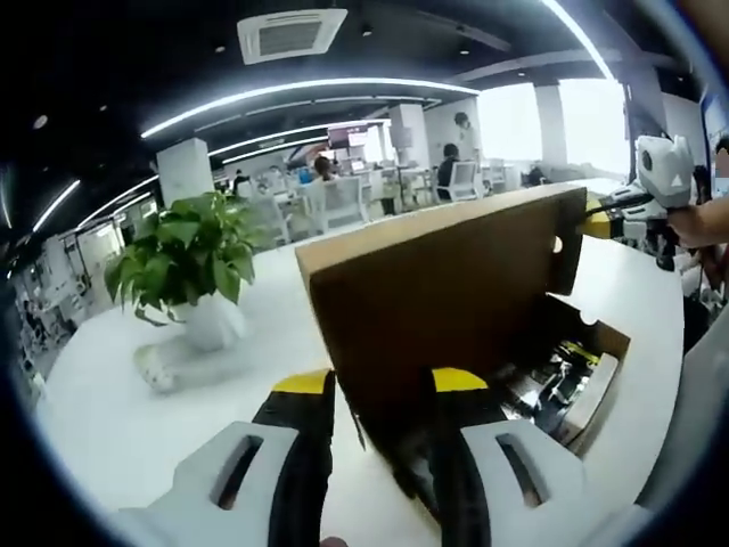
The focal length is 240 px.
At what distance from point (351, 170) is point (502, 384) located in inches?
144.59

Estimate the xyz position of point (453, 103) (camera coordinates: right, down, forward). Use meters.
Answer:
(2.146, -4.347, 5.239)

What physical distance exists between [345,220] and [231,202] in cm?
197.7

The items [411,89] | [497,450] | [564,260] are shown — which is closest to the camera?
[497,450]

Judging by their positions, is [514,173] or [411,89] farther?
[411,89]

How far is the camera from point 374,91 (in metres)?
4.629

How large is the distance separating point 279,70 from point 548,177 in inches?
208.27

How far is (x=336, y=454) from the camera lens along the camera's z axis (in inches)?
8.32

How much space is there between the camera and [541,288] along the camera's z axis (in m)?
0.255

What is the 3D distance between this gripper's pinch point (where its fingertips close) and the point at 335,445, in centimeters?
19.6

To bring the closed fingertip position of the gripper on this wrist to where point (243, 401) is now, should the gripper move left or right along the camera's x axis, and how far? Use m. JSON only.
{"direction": "left", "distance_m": 0.198}

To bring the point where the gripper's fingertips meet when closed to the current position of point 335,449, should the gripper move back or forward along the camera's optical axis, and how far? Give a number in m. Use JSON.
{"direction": "forward", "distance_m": 0.093}

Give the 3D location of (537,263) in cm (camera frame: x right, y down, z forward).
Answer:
(17.8, 0.0, 22.2)

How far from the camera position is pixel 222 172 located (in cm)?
521.4

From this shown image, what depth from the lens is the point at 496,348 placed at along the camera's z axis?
0.768 feet

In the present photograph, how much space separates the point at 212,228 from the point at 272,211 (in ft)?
7.511

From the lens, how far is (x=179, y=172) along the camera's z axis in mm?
3618

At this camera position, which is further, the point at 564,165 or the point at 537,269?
the point at 564,165

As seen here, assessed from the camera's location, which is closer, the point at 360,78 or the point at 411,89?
the point at 360,78

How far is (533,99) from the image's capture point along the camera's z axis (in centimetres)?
337.6

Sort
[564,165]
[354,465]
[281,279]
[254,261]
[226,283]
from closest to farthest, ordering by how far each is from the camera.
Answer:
1. [354,465]
2. [226,283]
3. [281,279]
4. [254,261]
5. [564,165]

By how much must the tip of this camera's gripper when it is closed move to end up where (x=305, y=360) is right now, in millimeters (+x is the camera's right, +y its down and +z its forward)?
(-111, 110, 241)

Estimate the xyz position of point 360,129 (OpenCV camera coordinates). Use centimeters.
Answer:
(-21.4, -202.3, 324.3)

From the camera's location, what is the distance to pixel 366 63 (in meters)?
3.356

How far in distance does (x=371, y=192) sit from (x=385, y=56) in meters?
2.940

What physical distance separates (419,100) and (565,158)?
13.451 ft

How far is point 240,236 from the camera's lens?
428 mm
